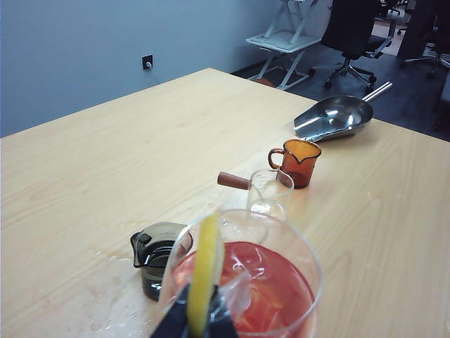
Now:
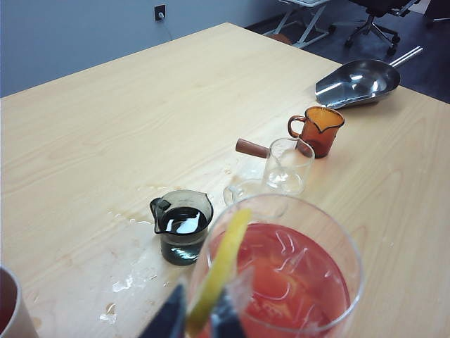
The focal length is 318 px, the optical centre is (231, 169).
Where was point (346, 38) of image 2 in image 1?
[325, 80]
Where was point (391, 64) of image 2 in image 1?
[363, 99]
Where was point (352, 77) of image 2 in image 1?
[328, 113]
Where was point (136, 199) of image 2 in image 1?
[118, 236]
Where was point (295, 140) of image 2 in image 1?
[275, 171]
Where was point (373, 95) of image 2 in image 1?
[349, 128]
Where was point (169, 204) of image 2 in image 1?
[150, 238]
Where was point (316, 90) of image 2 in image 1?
[295, 125]
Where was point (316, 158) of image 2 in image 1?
[298, 188]
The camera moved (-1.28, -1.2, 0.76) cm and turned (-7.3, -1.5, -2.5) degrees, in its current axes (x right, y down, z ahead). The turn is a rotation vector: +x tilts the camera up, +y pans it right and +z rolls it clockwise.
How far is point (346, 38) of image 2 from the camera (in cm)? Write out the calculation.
Same point in image 1: (325, 80)
Lens distortion: small
Without the rotation = (325, 80) rotated by (7.3, 1.5, 2.5) degrees = (344, 38)
Shift in x = 344 − 346 = -2 px, too small to triangulate
Depth ≈ 319.2 cm
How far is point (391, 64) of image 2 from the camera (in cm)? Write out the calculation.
Same point in image 1: (363, 99)
Lens distortion: small
Without the rotation = (363, 99) rotated by (7.3, 1.5, 2.5) degrees = (382, 60)
Shift in x = 382 − 391 = -9 px, too small to triangulate
Depth ≈ 66.8 cm
